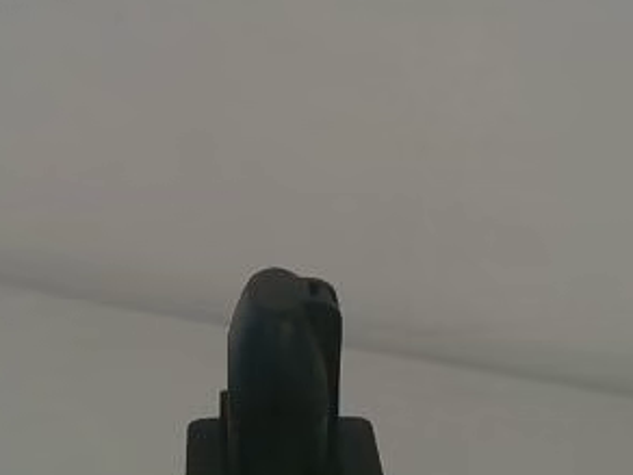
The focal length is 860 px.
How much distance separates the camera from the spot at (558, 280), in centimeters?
Close to 49.6 cm.
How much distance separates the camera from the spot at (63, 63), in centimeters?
Close to 52.6 cm.
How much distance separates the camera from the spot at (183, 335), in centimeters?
Close to 51.4 cm.
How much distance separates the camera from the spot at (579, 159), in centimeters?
Close to 46.8 cm.
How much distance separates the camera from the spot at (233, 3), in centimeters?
Close to 48.4 cm.
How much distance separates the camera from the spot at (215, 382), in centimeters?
Close to 46.9 cm.
